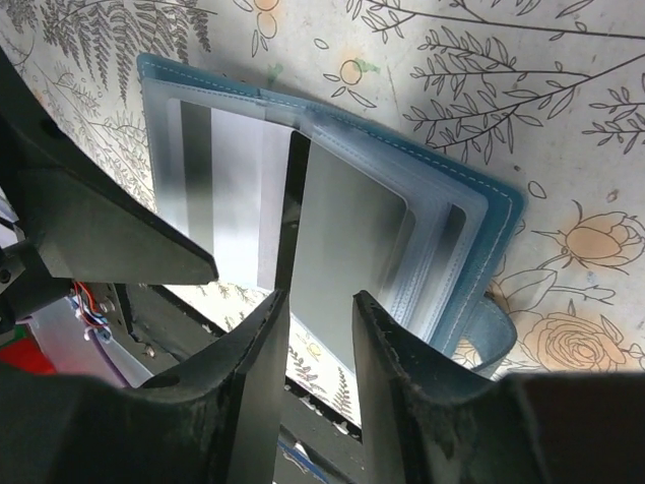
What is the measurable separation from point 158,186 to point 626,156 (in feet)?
0.569

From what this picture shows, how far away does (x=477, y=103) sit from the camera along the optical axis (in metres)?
0.125

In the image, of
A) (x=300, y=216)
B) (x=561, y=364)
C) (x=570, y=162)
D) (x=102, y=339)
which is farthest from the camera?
(x=102, y=339)

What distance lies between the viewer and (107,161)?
0.285 meters

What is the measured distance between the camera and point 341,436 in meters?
0.250

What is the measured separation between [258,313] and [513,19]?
0.329 feet

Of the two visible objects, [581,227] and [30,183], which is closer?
[581,227]

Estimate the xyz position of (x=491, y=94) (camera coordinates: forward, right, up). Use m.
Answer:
(0.121, 0.047, 0.041)

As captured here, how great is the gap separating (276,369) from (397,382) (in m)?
0.048

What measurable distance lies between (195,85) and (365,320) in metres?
0.119

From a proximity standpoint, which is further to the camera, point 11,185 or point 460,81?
point 11,185

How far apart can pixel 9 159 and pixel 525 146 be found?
6.81 inches

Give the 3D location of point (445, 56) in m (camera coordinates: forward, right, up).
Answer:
(0.125, 0.035, 0.053)

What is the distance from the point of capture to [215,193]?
0.187 meters

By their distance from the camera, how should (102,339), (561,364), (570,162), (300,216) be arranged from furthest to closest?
(102,339), (300,216), (561,364), (570,162)

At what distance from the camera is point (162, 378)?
0.254ft

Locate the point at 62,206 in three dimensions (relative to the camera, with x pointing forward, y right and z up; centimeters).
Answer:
(16.6, -9.9, 1.3)

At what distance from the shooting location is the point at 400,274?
15.2 centimetres

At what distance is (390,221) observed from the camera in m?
0.145

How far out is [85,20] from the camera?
0.231 metres

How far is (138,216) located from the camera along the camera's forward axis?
16.6cm

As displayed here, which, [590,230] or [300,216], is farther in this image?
[300,216]

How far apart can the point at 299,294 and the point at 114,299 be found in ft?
0.804
